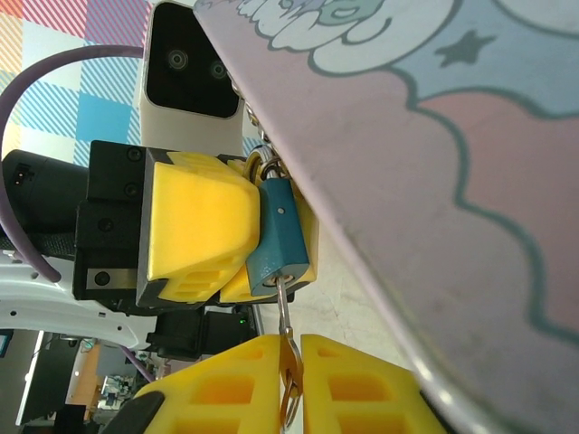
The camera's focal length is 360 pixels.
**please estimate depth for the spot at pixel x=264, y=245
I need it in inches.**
3.6

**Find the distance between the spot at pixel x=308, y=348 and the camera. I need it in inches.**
3.2

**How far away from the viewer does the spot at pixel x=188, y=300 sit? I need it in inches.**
5.2

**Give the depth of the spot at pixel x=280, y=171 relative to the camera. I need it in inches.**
3.8

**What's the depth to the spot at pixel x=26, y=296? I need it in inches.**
14.2

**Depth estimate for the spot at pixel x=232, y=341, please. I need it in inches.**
19.6

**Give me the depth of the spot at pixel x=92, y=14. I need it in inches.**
22.4

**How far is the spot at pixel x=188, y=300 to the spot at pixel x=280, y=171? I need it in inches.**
2.6

